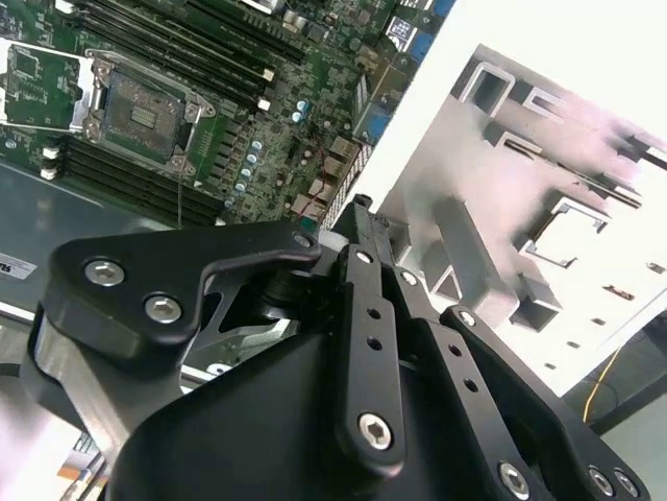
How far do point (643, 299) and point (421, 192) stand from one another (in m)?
0.278

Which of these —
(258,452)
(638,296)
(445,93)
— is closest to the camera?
(258,452)

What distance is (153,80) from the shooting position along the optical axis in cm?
31.5

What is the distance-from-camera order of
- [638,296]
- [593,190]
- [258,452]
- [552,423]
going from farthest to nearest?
[638,296], [593,190], [552,423], [258,452]

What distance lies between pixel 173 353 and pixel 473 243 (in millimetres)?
277

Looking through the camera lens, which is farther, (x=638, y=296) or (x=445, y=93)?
(x=638, y=296)

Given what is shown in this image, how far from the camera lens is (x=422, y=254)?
0.408 m

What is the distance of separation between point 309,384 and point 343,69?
11.07 inches

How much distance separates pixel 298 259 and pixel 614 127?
34.7cm

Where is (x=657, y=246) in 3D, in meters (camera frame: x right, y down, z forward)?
(0.320, -0.001, 0.401)

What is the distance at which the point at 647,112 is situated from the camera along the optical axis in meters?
0.333

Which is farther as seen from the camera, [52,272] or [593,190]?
[593,190]

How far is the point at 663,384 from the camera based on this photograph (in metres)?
1.631

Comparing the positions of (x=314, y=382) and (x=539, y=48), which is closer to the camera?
(x=314, y=382)

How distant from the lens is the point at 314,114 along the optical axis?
326mm

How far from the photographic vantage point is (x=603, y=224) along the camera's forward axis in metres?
0.368

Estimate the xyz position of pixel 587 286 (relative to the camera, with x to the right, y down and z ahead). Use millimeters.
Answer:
(267, 40, 429)

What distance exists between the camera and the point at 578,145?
0.345 m

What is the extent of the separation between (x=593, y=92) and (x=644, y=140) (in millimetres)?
60

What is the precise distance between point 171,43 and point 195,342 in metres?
0.283

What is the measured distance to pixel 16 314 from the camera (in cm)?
24.8

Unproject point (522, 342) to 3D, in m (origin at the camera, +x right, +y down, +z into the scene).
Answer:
(0.219, 0.109, 0.472)

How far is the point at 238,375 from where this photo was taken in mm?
74
